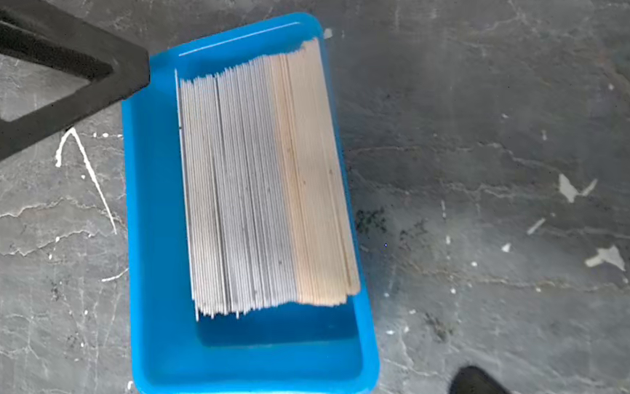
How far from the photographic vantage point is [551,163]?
20.9cm

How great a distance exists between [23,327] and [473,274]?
9.00 inches

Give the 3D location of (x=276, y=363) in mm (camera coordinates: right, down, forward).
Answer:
(-17, 58, 203)

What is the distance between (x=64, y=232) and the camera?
258 mm

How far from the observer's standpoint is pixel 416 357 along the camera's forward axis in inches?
8.49

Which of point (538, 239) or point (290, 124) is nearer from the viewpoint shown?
point (290, 124)

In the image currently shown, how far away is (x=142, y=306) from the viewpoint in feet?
0.66

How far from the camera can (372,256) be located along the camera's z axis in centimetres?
22.1

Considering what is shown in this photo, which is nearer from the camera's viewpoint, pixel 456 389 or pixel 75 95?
pixel 456 389

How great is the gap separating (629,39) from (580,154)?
45 mm

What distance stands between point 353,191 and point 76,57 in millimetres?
129

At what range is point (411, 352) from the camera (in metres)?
0.22

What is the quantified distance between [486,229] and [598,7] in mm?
93

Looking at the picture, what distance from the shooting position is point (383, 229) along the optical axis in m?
0.22

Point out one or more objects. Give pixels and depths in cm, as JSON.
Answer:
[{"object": "credit cards", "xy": [261, 185], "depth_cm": 18.2}]

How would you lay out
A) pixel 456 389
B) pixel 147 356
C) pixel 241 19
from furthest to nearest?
1. pixel 241 19
2. pixel 147 356
3. pixel 456 389

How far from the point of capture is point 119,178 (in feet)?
0.83

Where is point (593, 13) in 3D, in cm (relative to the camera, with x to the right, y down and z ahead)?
(10.6, -6.9, 20.8)
